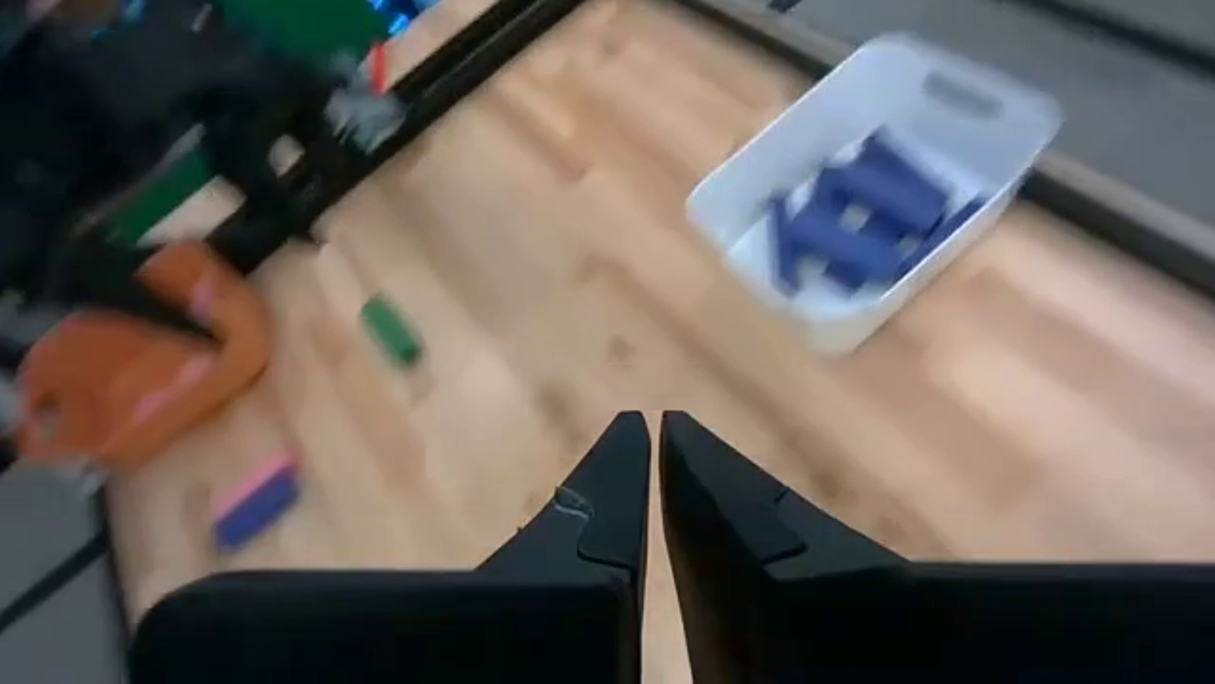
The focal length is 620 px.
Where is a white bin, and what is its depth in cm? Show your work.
Location: (976, 122)
Edge pixels: (752, 288), (993, 71)
Span in the image = sqrt((993 - 752)^2 + (288 - 71)^2) = 324 px
Real span: about 20.7 cm
Distance = focal length * real span / span in the image = 620 * 20.7 / 324 = 39.6 cm
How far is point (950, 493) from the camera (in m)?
0.36
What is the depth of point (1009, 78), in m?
1.44
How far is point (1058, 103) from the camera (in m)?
1.38
